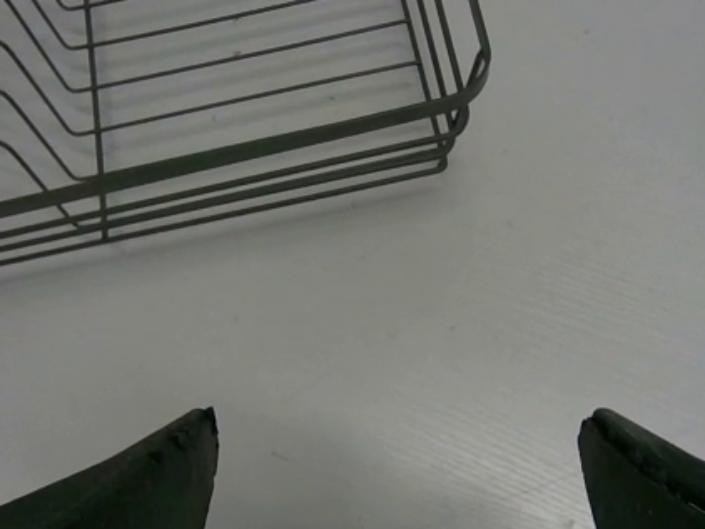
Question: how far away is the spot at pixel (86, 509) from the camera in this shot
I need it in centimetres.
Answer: About 9.0cm from the camera.

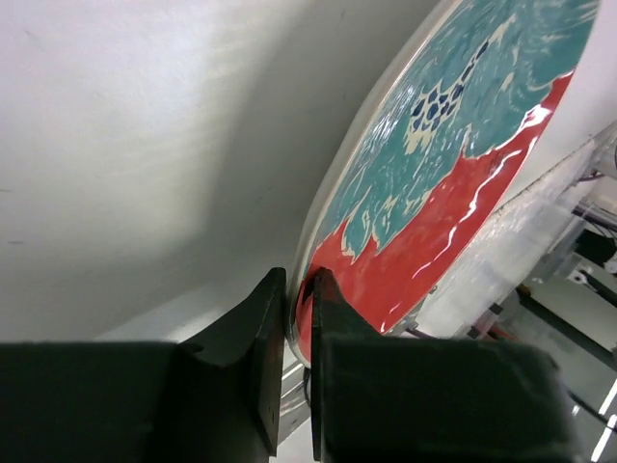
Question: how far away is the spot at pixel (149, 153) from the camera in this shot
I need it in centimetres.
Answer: About 10.2cm from the camera.

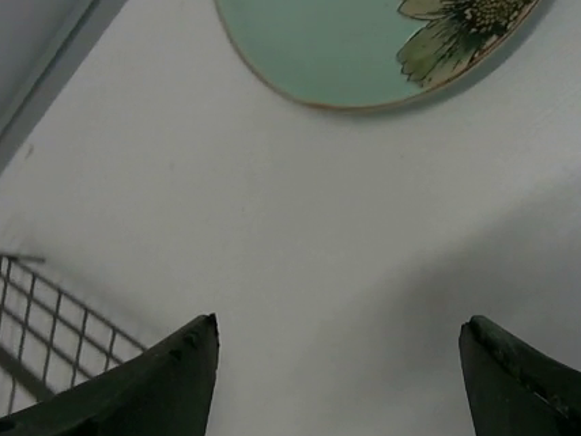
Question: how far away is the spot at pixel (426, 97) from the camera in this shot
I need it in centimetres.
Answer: About 25.6cm from the camera.

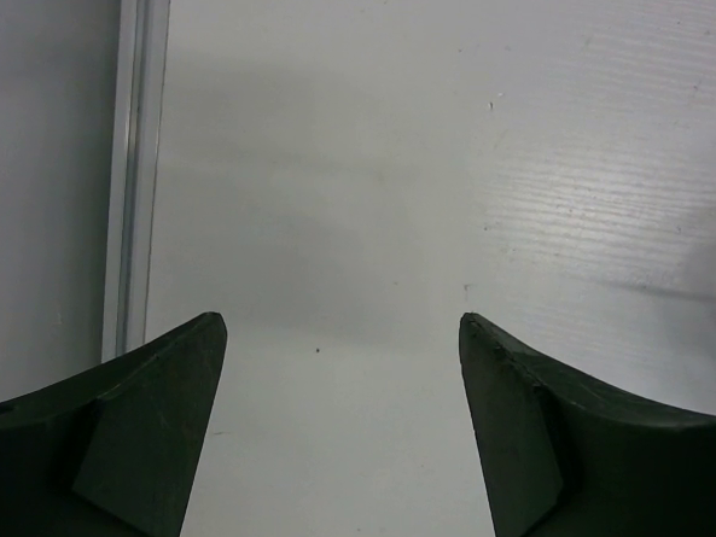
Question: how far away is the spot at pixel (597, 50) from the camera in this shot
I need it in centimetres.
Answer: About 21.8cm from the camera.

